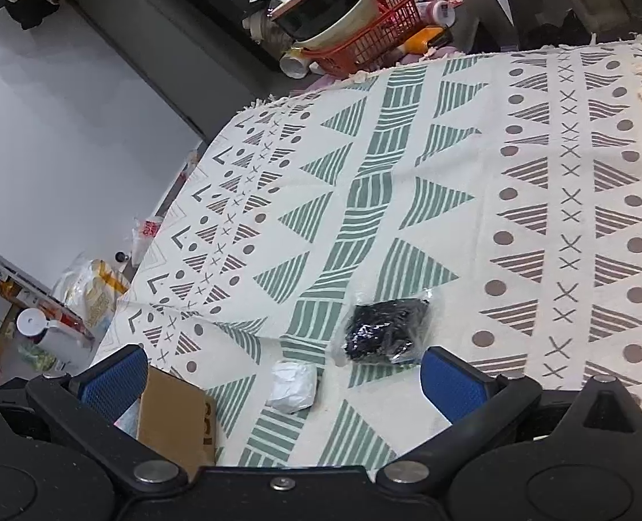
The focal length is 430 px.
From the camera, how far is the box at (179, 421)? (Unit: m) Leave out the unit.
0.371

